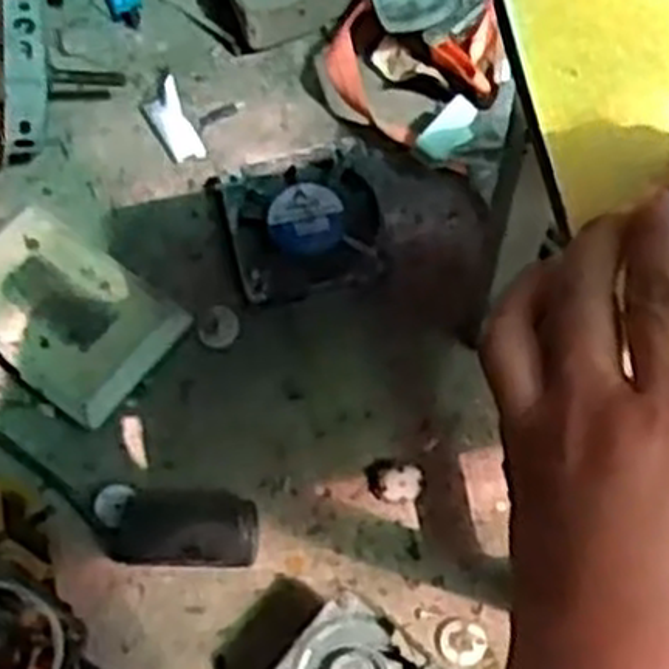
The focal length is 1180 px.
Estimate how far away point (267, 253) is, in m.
0.847
